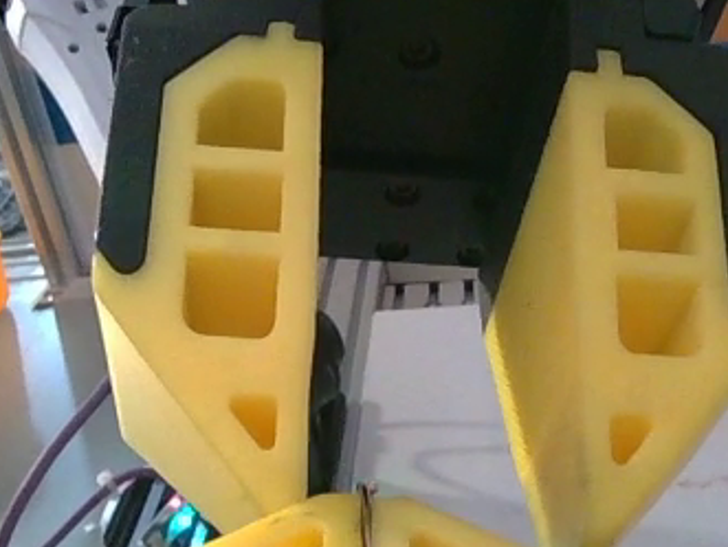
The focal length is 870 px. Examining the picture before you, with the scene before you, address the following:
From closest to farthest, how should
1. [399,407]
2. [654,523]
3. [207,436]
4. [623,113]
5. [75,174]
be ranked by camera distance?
[207,436]
[623,113]
[654,523]
[399,407]
[75,174]

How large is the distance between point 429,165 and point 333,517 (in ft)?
0.265

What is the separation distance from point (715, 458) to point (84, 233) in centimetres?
55.8

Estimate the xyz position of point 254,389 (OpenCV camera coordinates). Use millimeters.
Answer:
(-12, 12, 94)

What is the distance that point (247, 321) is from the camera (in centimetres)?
10.5

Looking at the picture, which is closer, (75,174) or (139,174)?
(139,174)

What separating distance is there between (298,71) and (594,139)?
0.039 metres

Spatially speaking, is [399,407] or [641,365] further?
[399,407]

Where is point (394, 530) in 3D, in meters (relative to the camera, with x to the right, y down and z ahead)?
(0.003, 0.024, 0.083)

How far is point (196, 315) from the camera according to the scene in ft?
0.343

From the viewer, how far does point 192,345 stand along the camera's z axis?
0.095 meters

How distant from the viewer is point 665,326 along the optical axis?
0.108 m

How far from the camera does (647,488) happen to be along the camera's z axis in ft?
0.314

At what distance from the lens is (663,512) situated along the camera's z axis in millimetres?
481

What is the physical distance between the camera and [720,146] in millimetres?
113

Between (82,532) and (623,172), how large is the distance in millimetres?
489

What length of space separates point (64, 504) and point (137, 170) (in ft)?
1.634

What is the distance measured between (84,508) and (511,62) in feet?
1.532

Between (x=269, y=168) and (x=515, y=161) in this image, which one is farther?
(x=515, y=161)

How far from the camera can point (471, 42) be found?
0.134 m

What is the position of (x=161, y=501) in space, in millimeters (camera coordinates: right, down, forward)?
(-124, 140, 536)

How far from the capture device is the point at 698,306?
0.104 meters

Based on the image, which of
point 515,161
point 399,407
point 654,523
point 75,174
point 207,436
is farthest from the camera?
point 75,174
